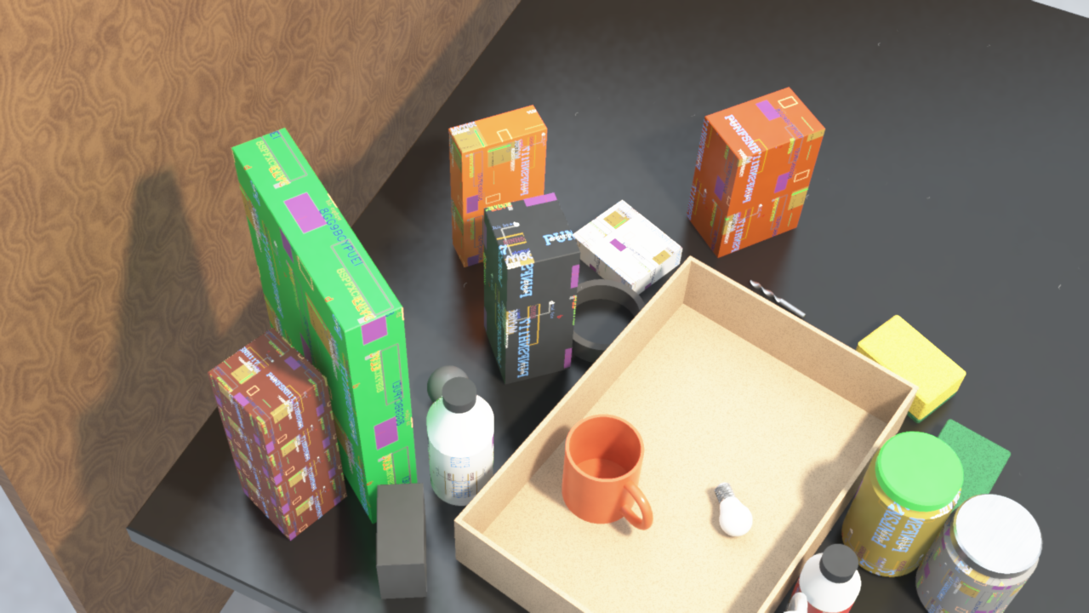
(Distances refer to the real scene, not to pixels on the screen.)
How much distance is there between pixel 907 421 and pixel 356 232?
61.4 centimetres

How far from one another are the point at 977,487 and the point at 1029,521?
12.6cm

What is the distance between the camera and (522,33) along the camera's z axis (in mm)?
1638

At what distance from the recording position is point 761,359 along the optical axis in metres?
1.35

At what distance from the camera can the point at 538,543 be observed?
47.71 inches

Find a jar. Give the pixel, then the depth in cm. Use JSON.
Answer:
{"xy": [903, 503], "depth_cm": 110.7}

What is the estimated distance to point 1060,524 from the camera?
124.7 centimetres

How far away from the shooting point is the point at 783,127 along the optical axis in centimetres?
133.4

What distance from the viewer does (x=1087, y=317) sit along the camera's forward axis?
1.40 metres

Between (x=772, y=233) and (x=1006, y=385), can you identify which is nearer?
(x=1006, y=385)

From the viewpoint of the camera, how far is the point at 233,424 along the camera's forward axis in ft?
3.65

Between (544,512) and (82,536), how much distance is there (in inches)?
20.46

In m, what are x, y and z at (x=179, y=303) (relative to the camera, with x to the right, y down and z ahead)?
(-0.391, -0.003, 1.401)

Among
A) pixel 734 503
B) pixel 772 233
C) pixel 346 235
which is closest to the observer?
pixel 346 235

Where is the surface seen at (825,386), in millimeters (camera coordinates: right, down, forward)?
(285, 81, 1326)

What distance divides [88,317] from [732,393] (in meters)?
0.63

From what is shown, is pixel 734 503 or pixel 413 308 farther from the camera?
pixel 413 308

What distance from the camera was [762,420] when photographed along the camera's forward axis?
1.30 meters
